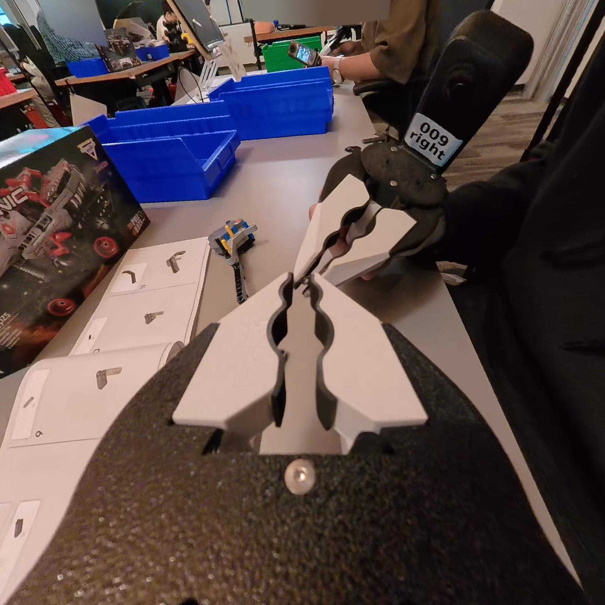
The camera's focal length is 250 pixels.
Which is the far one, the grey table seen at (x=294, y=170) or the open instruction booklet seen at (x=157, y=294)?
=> I'd go with the grey table.
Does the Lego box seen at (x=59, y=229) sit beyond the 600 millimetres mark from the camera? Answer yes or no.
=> no
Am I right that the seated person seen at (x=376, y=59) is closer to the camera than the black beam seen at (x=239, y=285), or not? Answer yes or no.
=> no
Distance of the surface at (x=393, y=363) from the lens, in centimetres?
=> Roughly 8.0 centimetres from the viewpoint.
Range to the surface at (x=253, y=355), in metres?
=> 0.082 metres or so.
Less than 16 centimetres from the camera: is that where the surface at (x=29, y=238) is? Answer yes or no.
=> no
